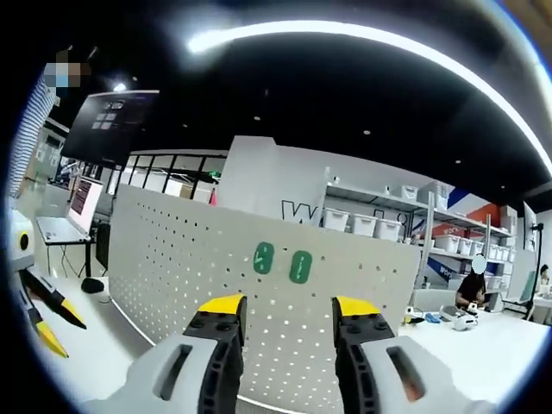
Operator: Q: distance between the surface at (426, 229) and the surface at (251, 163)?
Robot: Somewhere around 2.790 meters.
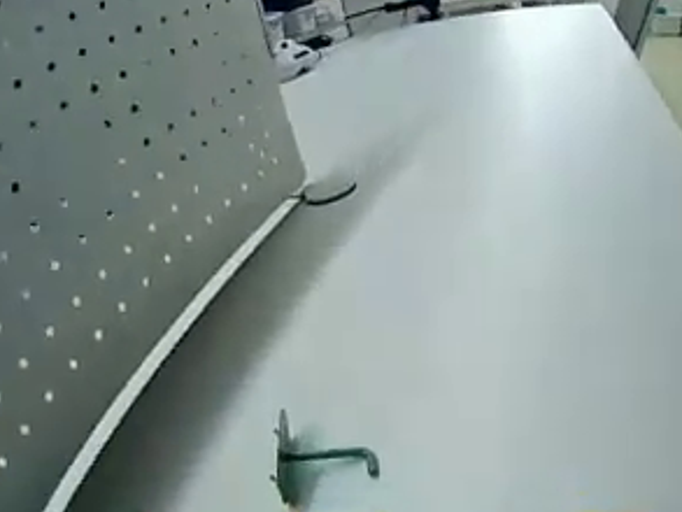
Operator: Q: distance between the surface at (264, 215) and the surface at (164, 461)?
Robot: Somewhere around 0.241 meters.
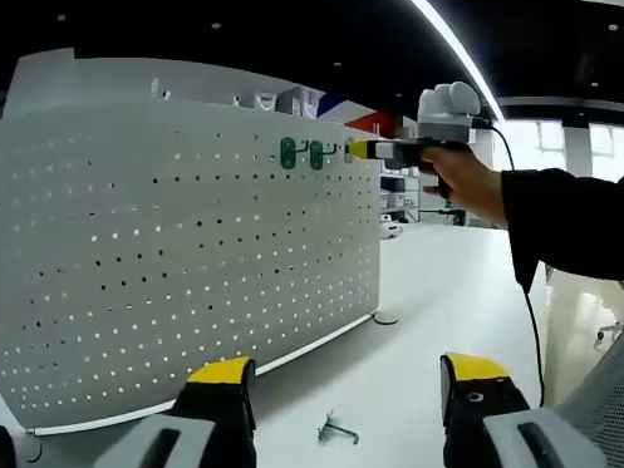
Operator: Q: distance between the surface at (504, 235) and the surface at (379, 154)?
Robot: Somewhere around 1.492 meters.
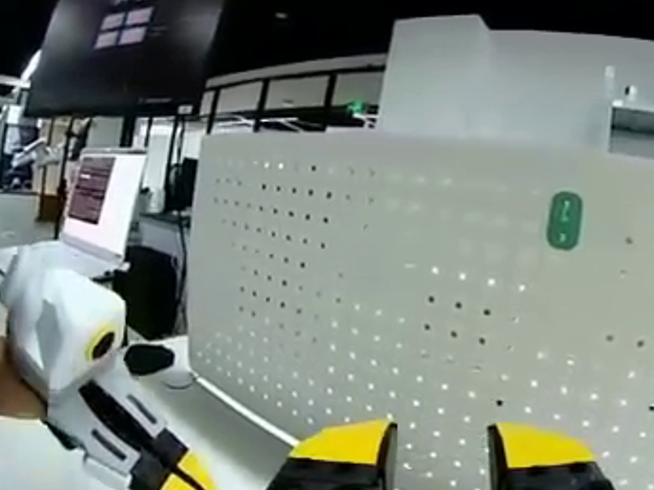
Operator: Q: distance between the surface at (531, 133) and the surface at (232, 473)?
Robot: Somewhere around 2.657 meters.
